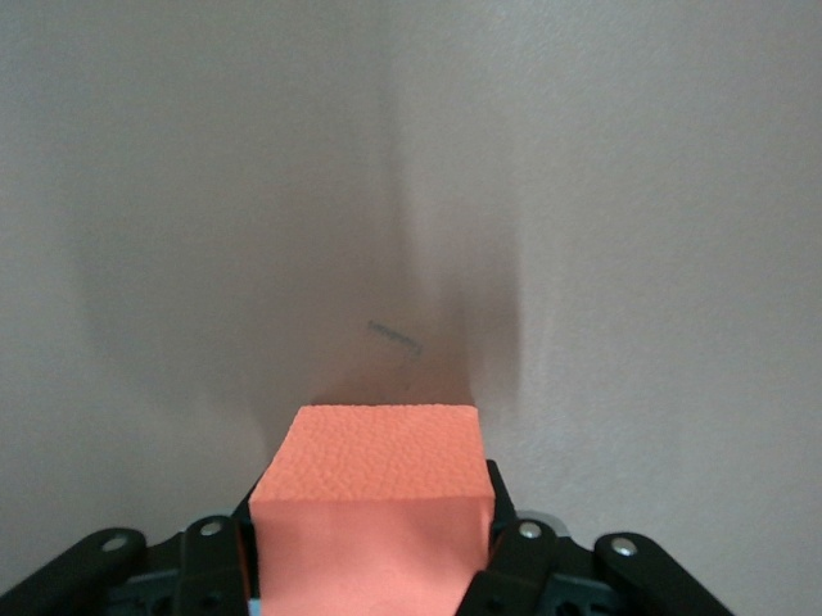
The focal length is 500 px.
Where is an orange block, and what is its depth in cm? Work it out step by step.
Location: (373, 501)
Edge pixels: (251, 510), (492, 510)
Span in the image = 492 − 251 = 241 px
Physical span ≈ 5.6 cm
Distance from the camera = focal length × physical span / span in the image = 500 × 5.6 / 241 = 11.6 cm
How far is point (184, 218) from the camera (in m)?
0.164
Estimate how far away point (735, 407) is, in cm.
16.7
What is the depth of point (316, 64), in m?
0.153
